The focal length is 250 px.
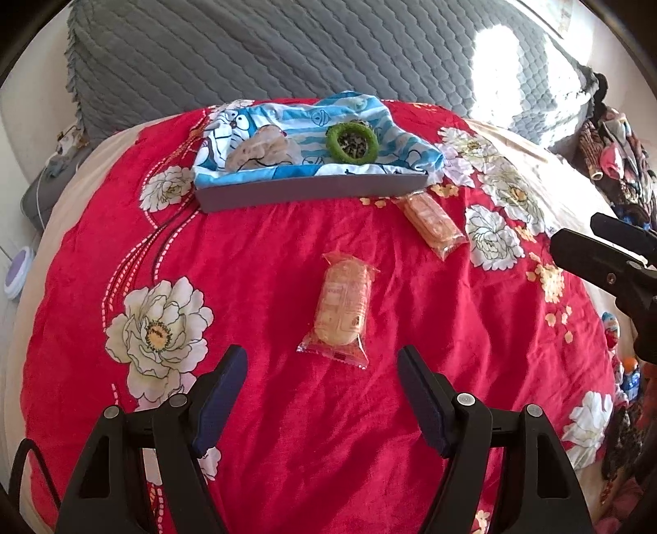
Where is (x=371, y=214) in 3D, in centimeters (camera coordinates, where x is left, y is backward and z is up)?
(-5.7, -30.0, 7.8)

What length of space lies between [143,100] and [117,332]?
663 millimetres

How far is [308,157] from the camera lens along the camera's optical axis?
0.361 meters

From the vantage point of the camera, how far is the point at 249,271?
0.252m

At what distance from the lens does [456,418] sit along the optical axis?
0.065 metres

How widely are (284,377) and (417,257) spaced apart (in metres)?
0.183

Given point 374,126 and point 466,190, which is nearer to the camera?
point 466,190

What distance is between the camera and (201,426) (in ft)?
0.203

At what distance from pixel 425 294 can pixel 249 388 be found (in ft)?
0.610

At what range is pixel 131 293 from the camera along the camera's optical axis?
0.219 metres

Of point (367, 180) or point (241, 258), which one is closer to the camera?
point (241, 258)

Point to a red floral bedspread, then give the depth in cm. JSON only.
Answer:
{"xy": [267, 263], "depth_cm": 25.8}

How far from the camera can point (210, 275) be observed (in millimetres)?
247

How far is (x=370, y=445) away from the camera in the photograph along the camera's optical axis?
16.5 cm

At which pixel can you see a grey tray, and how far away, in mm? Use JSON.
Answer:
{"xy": [311, 189], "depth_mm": 298}

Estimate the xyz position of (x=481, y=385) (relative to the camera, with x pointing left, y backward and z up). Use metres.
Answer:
(-0.142, -0.182, -0.097)

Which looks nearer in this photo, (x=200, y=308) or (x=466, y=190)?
(x=200, y=308)

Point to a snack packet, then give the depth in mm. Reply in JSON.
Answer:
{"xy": [340, 306], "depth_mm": 205}

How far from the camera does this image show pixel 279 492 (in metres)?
0.141

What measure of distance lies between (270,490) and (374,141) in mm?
420
